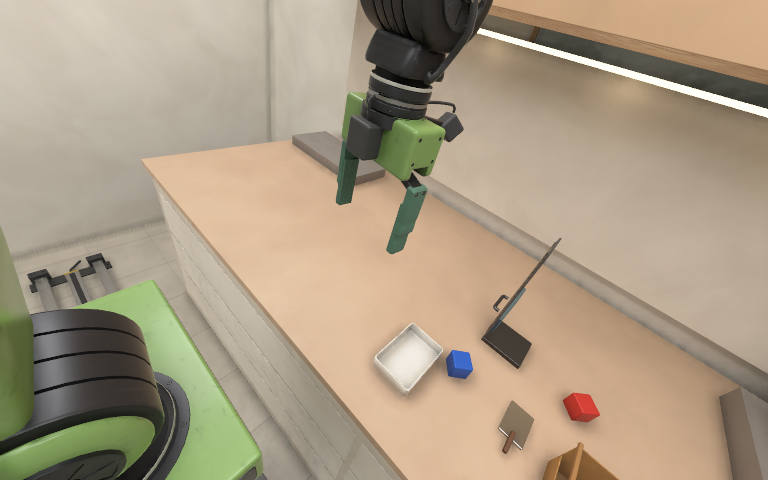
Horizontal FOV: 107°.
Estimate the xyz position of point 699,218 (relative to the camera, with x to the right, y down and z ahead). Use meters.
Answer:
(0.938, -0.064, 0.855)

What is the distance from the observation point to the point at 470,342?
33.04 inches

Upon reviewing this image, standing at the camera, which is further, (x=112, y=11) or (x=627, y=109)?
(x=112, y=11)

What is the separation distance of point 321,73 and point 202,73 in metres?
0.749

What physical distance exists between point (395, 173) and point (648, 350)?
1.209 m

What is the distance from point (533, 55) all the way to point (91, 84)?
81.40 inches

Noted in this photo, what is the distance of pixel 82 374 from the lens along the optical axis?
9.11 inches

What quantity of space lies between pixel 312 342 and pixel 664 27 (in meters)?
1.010

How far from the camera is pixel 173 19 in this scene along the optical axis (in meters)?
1.554

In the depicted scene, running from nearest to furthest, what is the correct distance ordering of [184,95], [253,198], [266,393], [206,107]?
1. [253,198]
2. [266,393]
3. [184,95]
4. [206,107]

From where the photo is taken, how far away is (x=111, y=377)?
0.245 meters

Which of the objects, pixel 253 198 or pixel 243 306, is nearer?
pixel 243 306

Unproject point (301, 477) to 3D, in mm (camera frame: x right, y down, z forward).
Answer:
(-338, 973, 1178)

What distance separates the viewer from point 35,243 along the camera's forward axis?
1.656 meters

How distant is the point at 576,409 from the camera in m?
0.714

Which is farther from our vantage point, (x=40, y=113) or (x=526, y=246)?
(x=40, y=113)

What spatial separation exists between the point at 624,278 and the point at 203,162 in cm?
172.7

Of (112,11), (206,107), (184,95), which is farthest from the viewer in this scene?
(206,107)

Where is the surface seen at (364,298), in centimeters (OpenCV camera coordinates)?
(-5.9, 17.8, 87.5)

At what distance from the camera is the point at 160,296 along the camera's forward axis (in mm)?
475

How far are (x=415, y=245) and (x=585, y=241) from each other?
63.1 centimetres

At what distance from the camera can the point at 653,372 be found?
90.9cm

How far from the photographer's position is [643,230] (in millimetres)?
951
